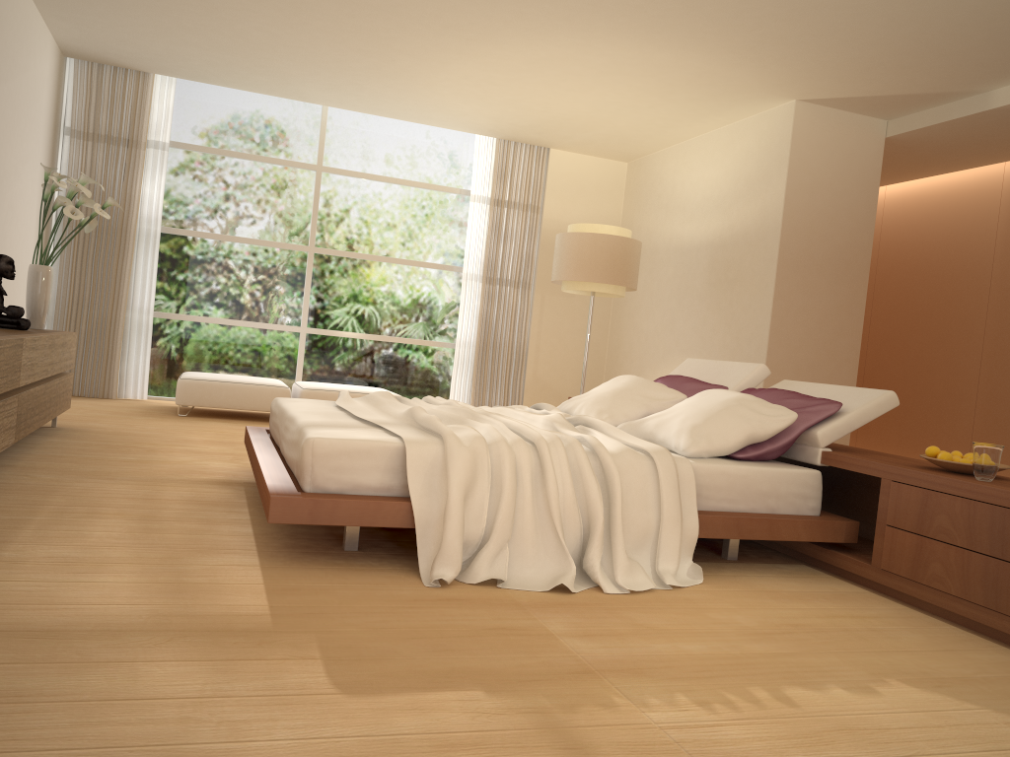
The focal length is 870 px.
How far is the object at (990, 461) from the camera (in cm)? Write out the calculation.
Edge pixels: (988, 443), (988, 481)
True size ≈ 14.8 cm
Apparent size = 481 − 443 = 38 px
Depth = focal length × true size / apparent size = 870 × 14.8 / 38 = 338.8 cm
